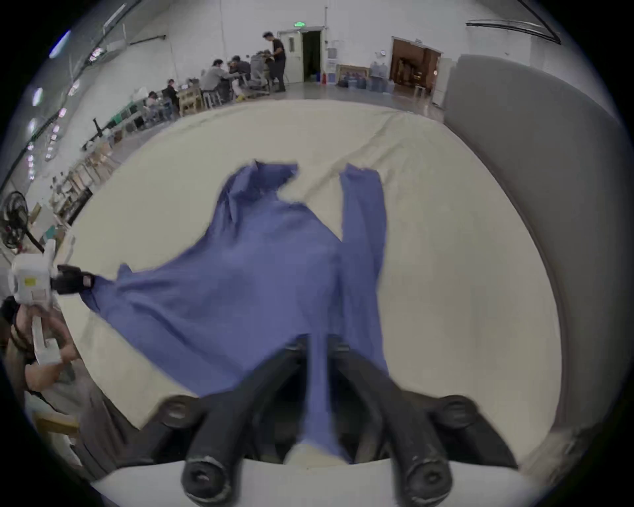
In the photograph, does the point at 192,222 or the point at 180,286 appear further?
the point at 192,222

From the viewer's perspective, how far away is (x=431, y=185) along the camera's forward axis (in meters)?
0.380

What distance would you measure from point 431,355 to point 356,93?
5.408m

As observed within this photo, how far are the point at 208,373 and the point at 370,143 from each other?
2.126 ft

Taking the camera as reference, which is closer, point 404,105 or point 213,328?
point 213,328

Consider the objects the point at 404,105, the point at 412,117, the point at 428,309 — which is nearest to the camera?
the point at 428,309

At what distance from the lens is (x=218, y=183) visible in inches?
15.22

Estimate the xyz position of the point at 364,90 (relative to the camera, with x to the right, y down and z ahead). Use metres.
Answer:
(1.378, -4.695, 3.950)

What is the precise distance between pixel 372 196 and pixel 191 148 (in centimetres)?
67.9

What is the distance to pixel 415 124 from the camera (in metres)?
0.667

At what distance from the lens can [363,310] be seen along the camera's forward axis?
229 millimetres

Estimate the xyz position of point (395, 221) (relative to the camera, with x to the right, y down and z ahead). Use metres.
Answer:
(0.139, -0.056, 0.312)

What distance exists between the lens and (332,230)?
29.9cm

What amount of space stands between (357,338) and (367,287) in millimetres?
69

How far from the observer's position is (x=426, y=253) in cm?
27.6

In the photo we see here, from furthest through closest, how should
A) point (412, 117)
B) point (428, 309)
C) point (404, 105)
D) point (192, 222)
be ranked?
point (404, 105) → point (412, 117) → point (192, 222) → point (428, 309)

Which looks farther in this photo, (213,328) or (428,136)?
(428,136)

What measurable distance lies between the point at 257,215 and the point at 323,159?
0.769ft

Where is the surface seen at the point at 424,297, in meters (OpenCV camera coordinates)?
(0.153, 0.062, 0.235)

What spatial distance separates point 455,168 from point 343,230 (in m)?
0.485

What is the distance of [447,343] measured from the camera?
0.196m

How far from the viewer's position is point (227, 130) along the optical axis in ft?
1.980

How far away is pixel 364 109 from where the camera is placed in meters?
0.749
